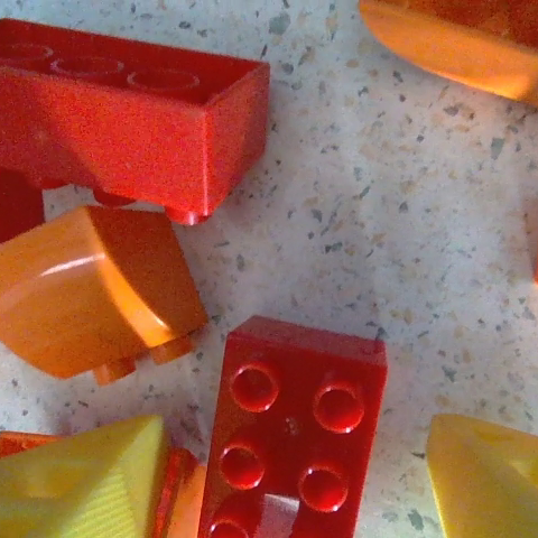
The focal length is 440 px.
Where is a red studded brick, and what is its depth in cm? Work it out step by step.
Location: (299, 430)
Edge pixels: (214, 424), (371, 448)
Size in pixels = √((371 - 214)² + (448 - 424)²) = 159 px
True size ≈ 3.1 cm
Distance = focal length × true size / size in pixels = 440 × 3.1 / 159 = 8.6 cm
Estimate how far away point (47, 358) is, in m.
0.090
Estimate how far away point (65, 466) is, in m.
0.070
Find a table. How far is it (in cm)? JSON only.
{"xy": [434, 281], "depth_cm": 9.6}
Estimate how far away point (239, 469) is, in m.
0.085
